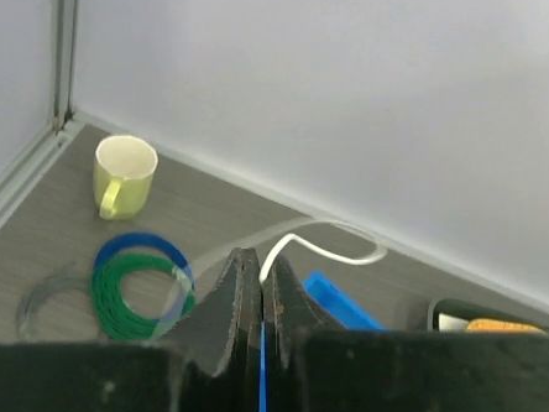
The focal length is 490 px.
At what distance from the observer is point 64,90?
0.811 meters

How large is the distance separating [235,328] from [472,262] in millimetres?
928

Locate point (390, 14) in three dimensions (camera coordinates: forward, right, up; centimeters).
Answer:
(64.5, 15.4, 25.6)

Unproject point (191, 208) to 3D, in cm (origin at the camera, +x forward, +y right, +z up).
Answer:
(78.8, -13.5, -0.4)

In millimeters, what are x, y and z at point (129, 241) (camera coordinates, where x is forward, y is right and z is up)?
(698, -209, -52)

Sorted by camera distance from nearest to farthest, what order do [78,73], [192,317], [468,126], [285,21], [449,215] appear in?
[192,317] < [285,21] < [468,126] < [78,73] < [449,215]

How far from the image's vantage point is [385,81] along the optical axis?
27.96 inches

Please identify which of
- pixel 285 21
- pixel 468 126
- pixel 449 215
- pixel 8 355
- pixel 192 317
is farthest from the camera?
pixel 449 215

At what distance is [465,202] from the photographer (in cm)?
83.2

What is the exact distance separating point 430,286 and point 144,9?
0.658 metres

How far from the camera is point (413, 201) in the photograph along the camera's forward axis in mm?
852

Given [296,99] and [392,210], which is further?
[392,210]

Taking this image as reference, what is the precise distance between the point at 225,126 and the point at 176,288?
29.1cm

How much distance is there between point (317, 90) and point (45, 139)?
0.458 metres

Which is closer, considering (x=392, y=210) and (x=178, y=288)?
(x=178, y=288)

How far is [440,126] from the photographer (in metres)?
0.744

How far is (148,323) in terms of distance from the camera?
2.051ft

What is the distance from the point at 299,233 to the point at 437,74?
0.334 m

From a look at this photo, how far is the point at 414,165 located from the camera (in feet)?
2.627

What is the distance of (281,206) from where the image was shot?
0.861m

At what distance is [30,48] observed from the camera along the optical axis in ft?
2.216

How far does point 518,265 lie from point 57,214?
805 mm

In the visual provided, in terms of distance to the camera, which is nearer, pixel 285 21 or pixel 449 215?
pixel 285 21
